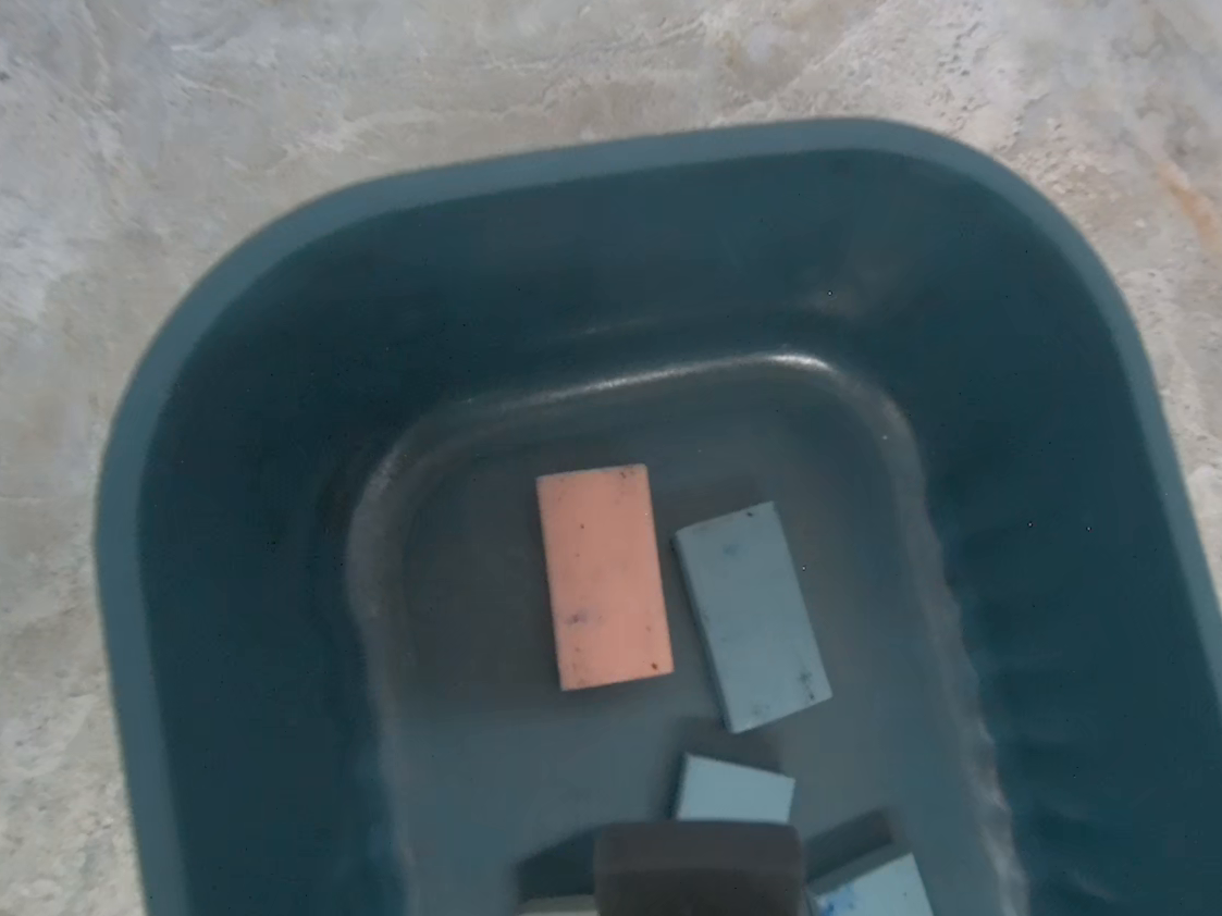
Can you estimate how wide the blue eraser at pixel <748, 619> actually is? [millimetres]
25
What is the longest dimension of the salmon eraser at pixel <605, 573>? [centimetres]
4.3
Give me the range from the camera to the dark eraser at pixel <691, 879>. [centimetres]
8.8
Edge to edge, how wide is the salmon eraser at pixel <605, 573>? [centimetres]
2.4
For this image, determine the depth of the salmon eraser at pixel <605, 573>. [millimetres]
158
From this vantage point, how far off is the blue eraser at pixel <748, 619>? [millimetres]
163
